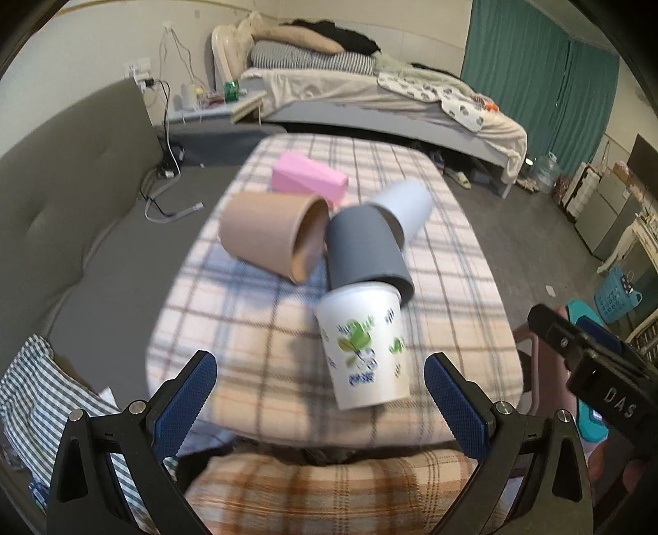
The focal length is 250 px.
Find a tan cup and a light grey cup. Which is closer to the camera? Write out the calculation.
Tan cup: at (271, 234), depth ≈ 21.1 cm
Light grey cup: at (405, 205), depth ≈ 25.7 cm
Compare the depths: 21.1 < 25.7
Closer to the camera: tan cup
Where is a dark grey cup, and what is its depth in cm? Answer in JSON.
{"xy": [364, 251], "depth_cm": 20.5}
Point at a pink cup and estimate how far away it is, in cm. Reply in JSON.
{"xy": [308, 179], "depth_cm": 31.5}
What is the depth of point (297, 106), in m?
1.26
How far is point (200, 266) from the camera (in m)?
0.27
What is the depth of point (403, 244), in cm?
25.3
